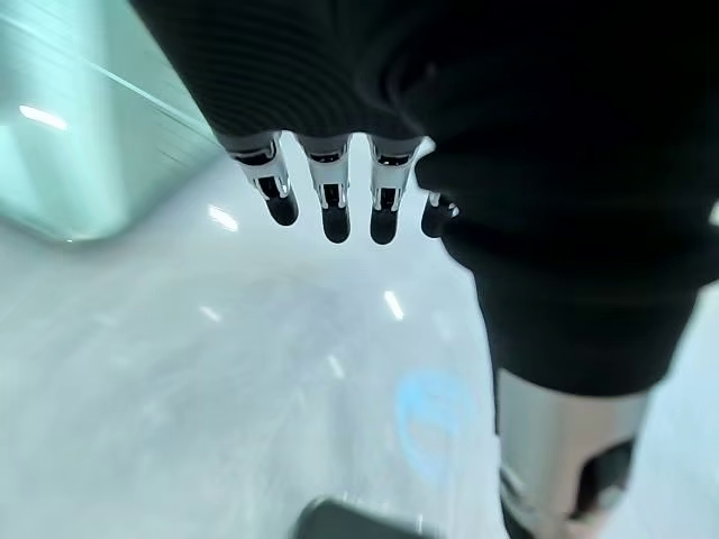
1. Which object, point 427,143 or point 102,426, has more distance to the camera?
point 427,143
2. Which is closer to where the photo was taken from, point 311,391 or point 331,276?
point 311,391
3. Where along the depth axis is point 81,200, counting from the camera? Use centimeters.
roughly 18.1cm
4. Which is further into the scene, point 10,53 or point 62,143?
point 62,143
